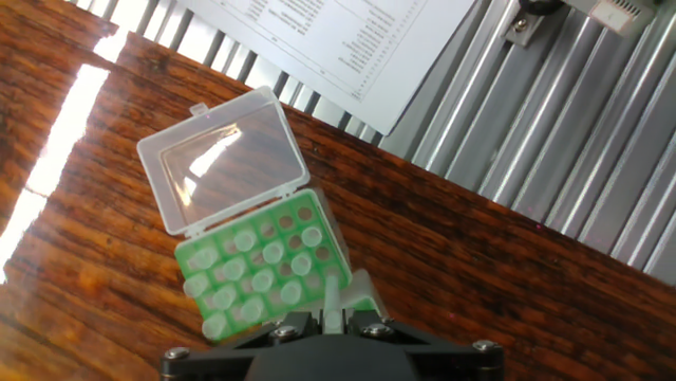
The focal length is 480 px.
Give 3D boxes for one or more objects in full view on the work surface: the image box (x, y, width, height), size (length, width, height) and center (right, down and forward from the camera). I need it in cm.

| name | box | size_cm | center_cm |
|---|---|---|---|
| green tube rack box | [137, 88, 215, 253] | [18.1, 12.7, 15.0] | [-7.9, 1.1, 44.4] |

